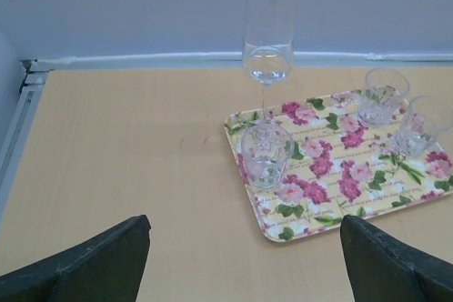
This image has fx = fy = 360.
Q1. If the floral tray @ [346, 169] were nudged away from the picture's centre line, which way would it travel, right or left?
A1. Right

Q2. Does the floral tray @ [346, 169] come before or after the image centre in a right-to-left scan?
A2. Before

